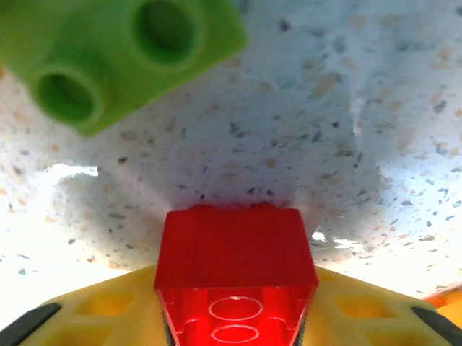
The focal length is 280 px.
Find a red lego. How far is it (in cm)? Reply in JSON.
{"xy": [236, 280], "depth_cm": 5.9}
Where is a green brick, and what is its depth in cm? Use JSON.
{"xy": [92, 59], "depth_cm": 3.7}
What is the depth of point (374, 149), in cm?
6.1
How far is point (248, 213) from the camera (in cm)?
7.0
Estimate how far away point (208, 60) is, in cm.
3.8
